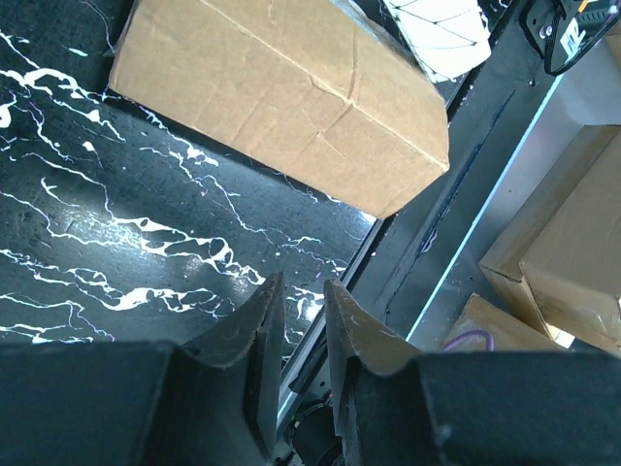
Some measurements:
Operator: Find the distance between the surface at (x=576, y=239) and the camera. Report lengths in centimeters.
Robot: It's about 41.7 cm away.
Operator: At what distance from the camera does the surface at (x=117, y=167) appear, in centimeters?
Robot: The depth is 27.3 cm.
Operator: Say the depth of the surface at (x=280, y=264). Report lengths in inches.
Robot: Roughly 14.3 in from the viewpoint.
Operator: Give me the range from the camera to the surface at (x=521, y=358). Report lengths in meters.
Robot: Roughly 0.034 m from the viewpoint.
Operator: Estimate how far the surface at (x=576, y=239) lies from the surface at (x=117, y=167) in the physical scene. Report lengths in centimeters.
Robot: Roughly 46.2 cm.
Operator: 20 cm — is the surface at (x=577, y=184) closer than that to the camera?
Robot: no
